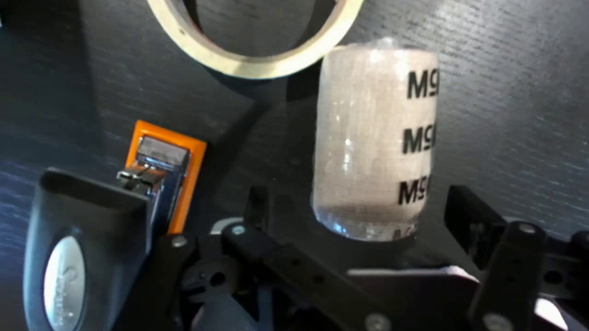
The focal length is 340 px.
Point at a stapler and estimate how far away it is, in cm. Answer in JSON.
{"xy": [106, 239], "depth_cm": 10.1}
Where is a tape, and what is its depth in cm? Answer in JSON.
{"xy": [255, 66], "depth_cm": 14.5}
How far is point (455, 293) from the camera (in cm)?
8.9
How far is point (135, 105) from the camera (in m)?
0.172
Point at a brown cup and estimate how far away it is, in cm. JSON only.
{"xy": [375, 142], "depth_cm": 12.9}
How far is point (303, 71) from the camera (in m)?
0.170
